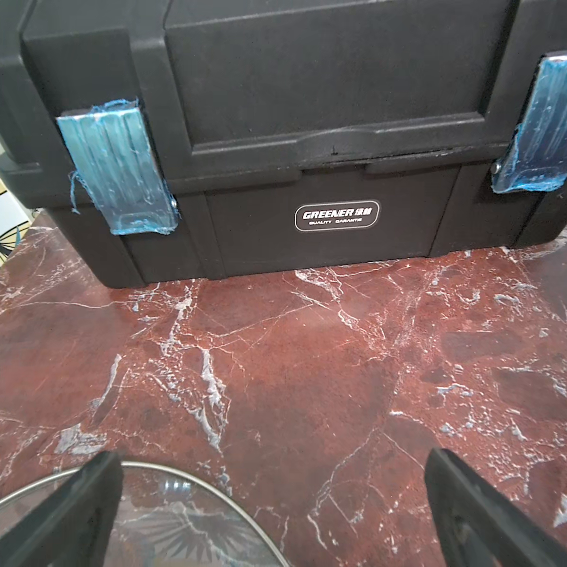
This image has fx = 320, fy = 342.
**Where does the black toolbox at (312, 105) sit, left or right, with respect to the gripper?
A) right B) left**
A) right

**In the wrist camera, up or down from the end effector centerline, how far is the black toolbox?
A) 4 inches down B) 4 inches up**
B) 4 inches up

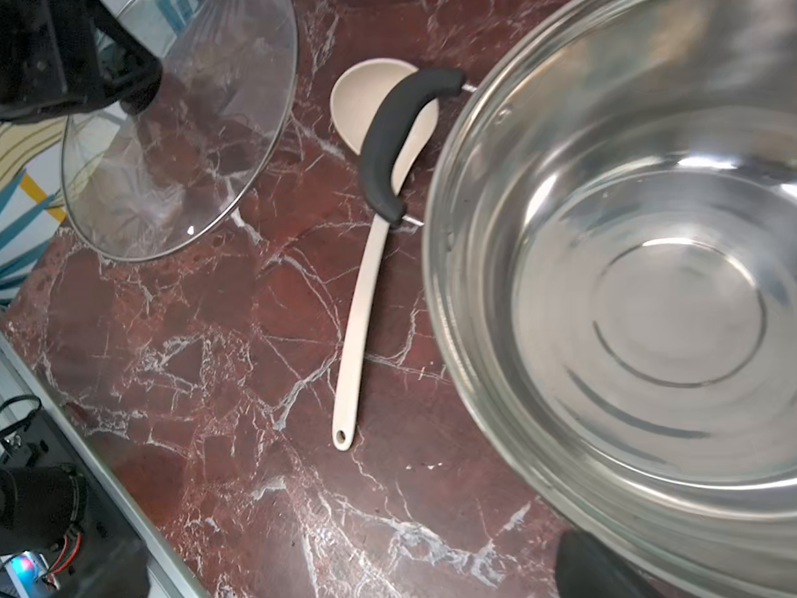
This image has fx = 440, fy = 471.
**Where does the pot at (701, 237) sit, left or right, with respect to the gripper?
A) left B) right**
B) right

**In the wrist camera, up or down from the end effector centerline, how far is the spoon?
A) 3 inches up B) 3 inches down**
A) 3 inches up

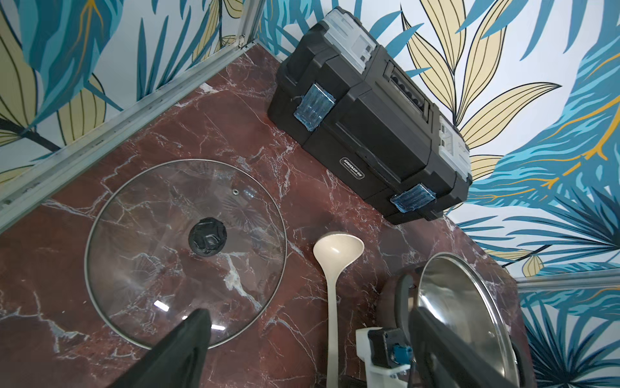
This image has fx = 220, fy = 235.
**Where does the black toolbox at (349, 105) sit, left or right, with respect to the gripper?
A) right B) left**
A) right

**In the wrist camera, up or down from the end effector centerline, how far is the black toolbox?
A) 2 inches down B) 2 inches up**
B) 2 inches up

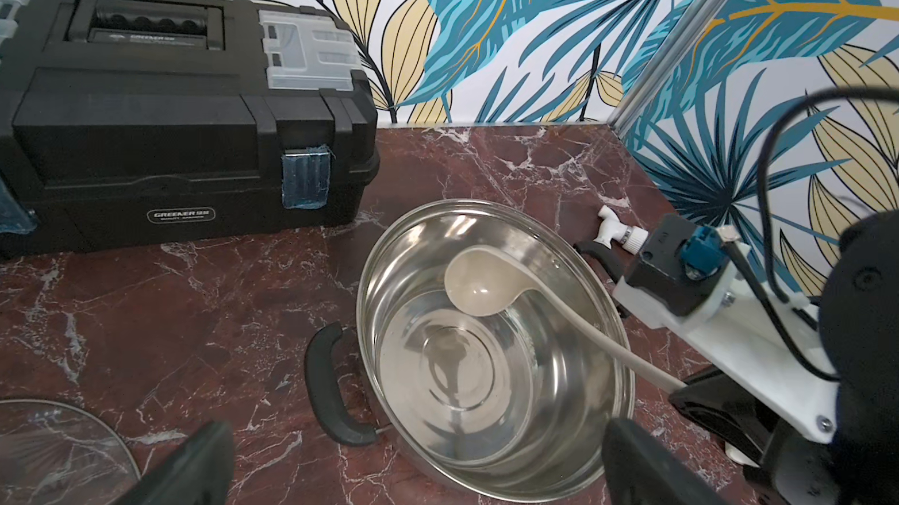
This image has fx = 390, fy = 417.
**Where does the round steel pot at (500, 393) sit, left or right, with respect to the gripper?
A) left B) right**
B) right

